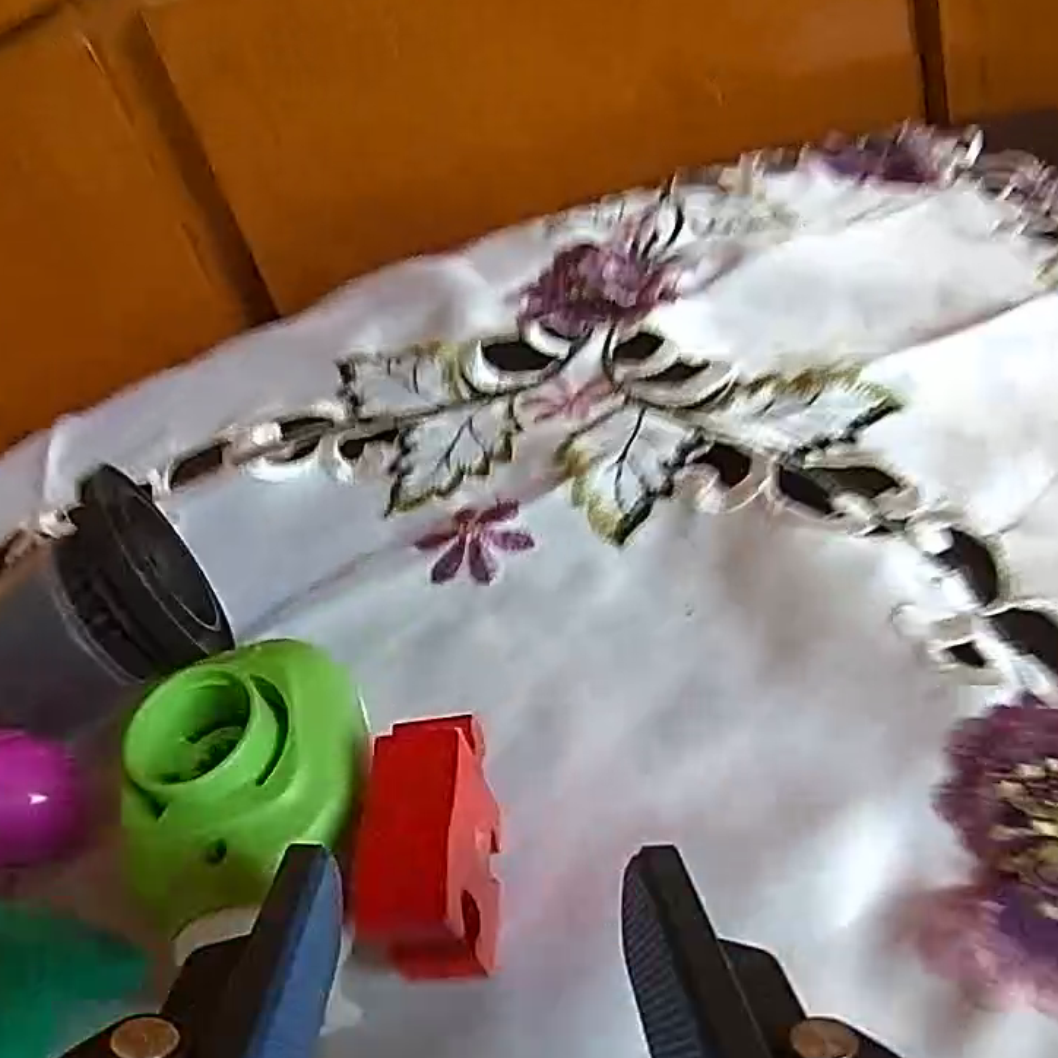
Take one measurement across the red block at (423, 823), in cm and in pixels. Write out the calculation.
True size ~ 4.4 cm
Edge pixels: (423, 719), (423, 981)
Size in the image = 981 - 719 = 262 px
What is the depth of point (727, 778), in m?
0.161
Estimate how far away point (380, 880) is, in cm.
13.4
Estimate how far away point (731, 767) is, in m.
0.162
